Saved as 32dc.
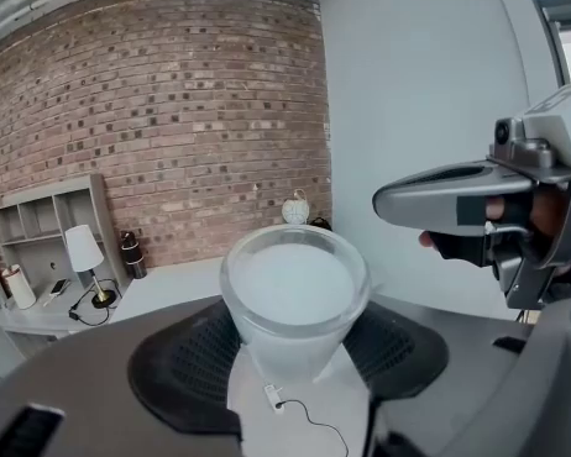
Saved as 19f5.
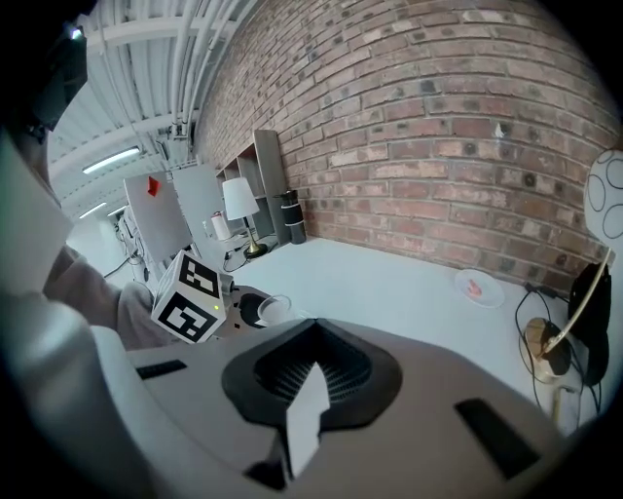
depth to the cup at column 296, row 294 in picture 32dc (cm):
6.6
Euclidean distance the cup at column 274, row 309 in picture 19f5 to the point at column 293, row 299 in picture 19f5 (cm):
16.9
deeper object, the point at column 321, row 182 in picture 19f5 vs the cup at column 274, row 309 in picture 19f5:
point at column 321, row 182 in picture 19f5
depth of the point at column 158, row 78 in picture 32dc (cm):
68.4
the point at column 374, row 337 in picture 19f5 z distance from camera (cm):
7.0
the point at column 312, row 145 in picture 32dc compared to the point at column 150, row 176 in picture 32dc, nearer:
point at column 150, row 176 in picture 32dc
